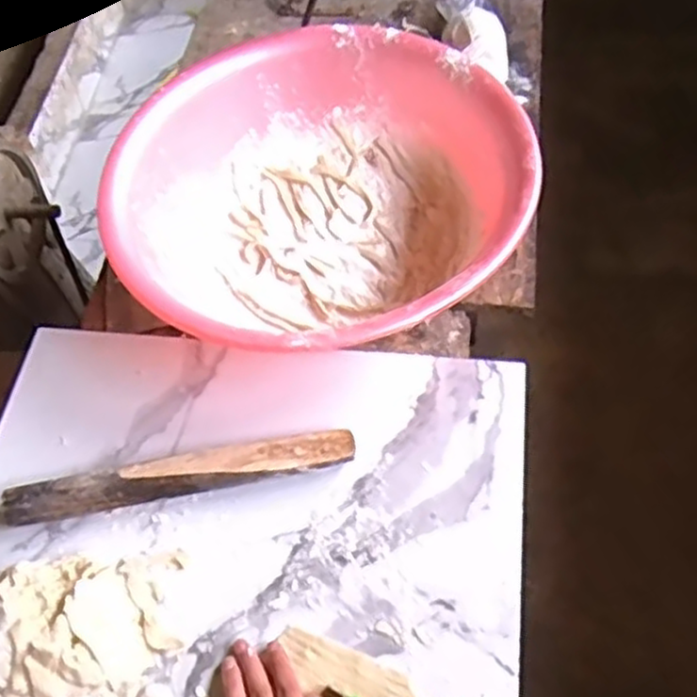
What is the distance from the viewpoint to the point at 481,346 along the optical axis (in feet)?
5.419

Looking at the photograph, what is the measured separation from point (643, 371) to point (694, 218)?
0.574 metres

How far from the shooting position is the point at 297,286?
769 mm

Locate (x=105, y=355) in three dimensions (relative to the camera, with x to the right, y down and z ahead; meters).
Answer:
(-0.243, 0.007, 0.743)

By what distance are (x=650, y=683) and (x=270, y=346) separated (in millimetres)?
1153

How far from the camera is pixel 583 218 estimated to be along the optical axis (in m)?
1.967

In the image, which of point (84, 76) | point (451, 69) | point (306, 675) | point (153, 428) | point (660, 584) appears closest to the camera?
point (306, 675)

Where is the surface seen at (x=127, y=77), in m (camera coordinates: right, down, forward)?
(-0.672, -0.823, 2.269)

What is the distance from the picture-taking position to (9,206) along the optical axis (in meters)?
1.042

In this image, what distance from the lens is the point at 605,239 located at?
76.42 inches

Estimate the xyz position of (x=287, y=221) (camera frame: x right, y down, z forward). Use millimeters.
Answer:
(-66, -138, 813)

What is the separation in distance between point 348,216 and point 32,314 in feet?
1.993

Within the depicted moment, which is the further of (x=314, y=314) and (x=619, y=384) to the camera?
(x=619, y=384)

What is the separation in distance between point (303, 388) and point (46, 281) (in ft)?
2.348

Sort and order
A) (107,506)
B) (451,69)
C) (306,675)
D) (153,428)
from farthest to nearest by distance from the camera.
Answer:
(451,69) > (153,428) > (107,506) > (306,675)

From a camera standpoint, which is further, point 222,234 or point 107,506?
point 222,234

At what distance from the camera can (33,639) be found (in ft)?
1.798

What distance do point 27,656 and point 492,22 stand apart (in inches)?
32.16

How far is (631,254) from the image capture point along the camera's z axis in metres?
1.924

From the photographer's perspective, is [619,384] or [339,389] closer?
[339,389]

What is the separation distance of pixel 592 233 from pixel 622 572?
910 millimetres

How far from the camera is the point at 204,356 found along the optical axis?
2.393 feet

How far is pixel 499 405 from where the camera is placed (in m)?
0.679
